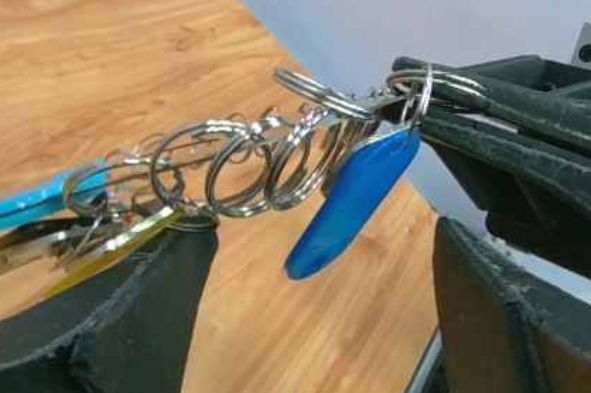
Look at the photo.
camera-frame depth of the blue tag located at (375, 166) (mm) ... 132
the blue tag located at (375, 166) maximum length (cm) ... 4.5
